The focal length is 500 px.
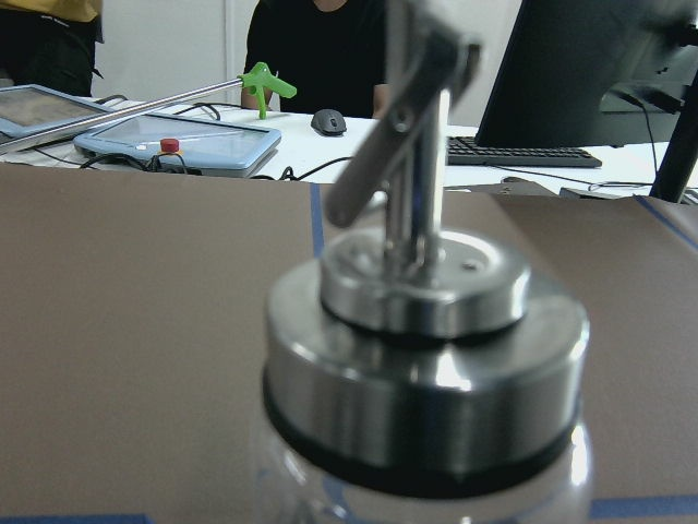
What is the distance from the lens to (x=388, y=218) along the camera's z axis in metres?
0.19

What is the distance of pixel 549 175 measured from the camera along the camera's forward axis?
39.18 inches

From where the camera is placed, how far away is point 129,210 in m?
0.47

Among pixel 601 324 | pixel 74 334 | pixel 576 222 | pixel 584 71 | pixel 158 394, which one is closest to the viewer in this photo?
pixel 158 394

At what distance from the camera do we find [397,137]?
0.17 meters

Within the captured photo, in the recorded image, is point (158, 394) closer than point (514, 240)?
Yes

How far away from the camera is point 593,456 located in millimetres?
276

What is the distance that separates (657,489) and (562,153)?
0.94 meters

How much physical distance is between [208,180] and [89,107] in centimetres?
59.3

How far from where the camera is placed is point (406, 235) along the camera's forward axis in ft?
0.60

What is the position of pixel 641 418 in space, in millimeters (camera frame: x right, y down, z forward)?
(177, 96, 306)

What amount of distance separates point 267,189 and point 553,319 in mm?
391

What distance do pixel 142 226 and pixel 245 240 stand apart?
0.09m

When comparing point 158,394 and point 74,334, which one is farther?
point 74,334

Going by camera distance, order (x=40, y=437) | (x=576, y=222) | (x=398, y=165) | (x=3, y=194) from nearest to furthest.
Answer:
(x=398, y=165)
(x=40, y=437)
(x=3, y=194)
(x=576, y=222)

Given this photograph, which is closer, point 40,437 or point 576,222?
point 40,437

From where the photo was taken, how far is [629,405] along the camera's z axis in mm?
314

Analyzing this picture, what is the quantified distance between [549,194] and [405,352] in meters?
0.62

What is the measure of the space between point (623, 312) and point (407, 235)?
305mm

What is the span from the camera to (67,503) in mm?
221

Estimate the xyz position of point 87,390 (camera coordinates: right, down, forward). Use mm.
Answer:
(-145, 72, 279)

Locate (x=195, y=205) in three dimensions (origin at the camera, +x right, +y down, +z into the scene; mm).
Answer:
(-151, -53, 492)

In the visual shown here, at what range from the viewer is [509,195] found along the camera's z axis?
60.4cm
